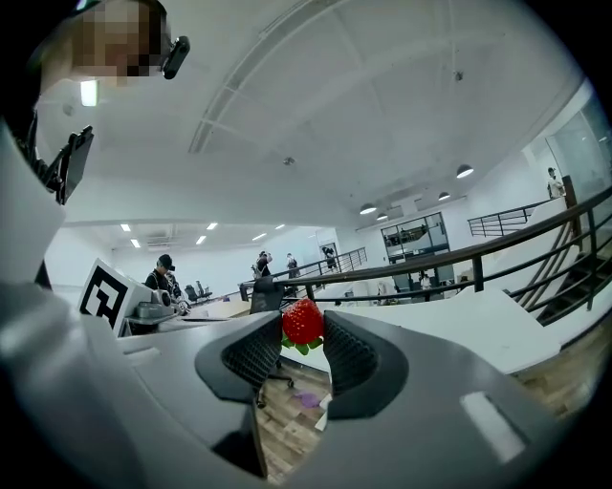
**Can you tell me which is farther away, the strawberry seen at (302,323) or the spot at pixel (328,129)?**
spot at pixel (328,129)

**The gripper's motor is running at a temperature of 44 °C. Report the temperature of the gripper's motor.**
The gripper's motor is at 44 °C.

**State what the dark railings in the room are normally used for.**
They are used to keep people from falling and to give them something to hold.

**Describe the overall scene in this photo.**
A fisheye view shows a bright, white-walled indoor space with dark railings, ceiling lights and several people in the background. In the foreground, a gripper with dark textured fingers has a red fruit between them.

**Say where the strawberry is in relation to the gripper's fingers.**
The strawberry is between the gripper's two dark fingers.

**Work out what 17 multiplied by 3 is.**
It is 51.

